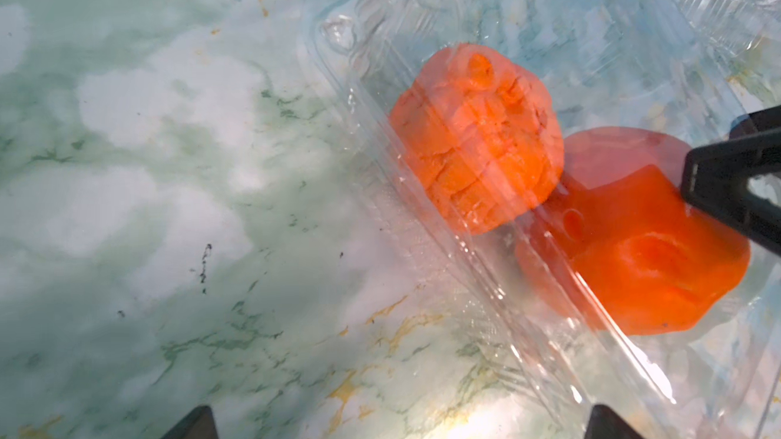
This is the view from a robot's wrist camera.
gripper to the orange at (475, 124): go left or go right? Right
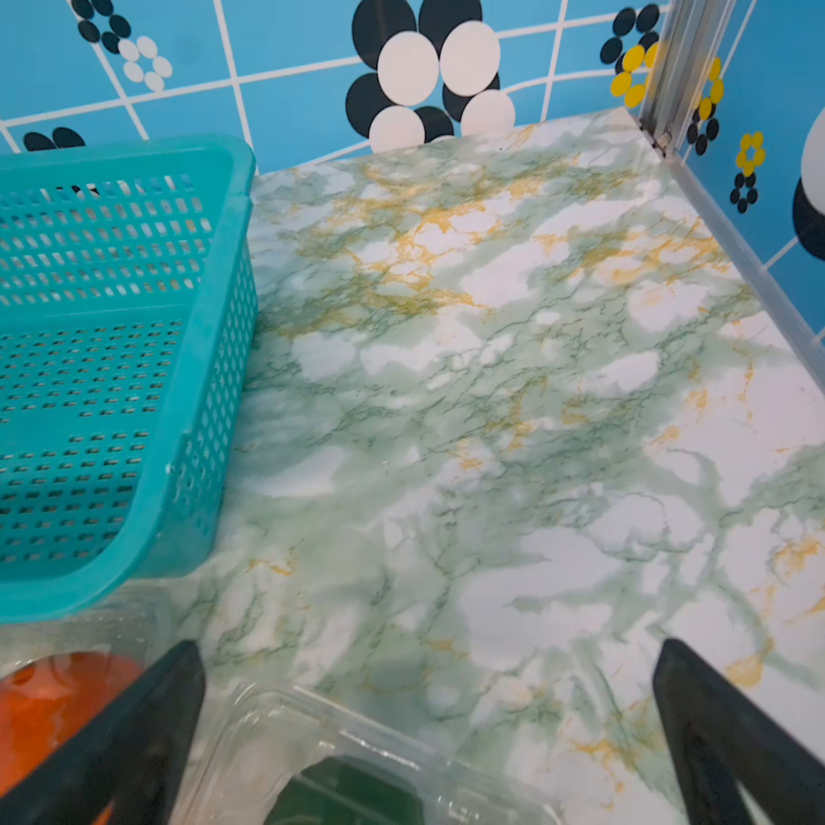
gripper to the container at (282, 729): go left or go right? Left
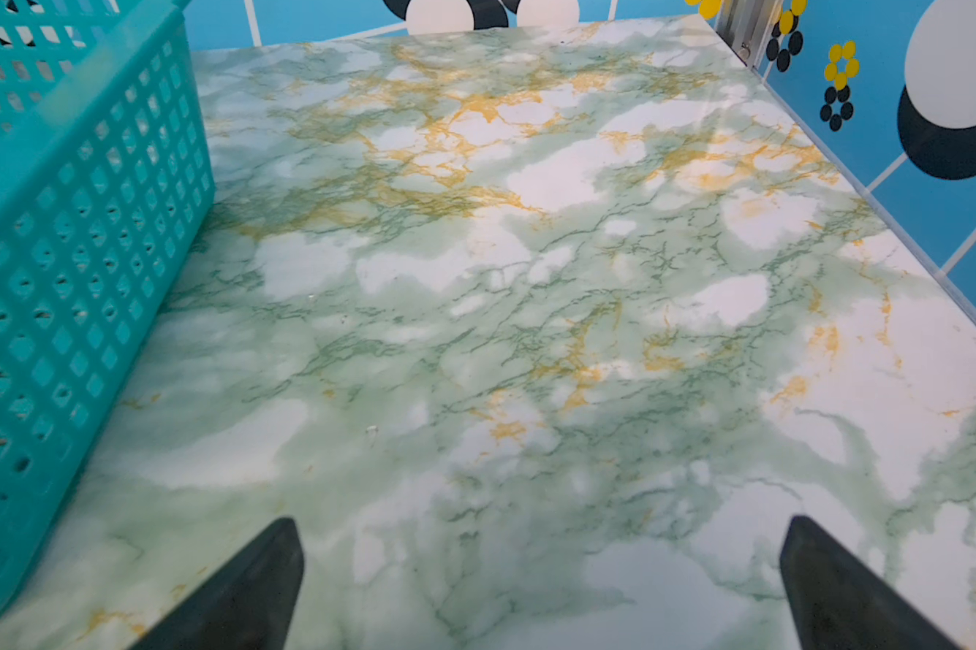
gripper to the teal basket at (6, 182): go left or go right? Left
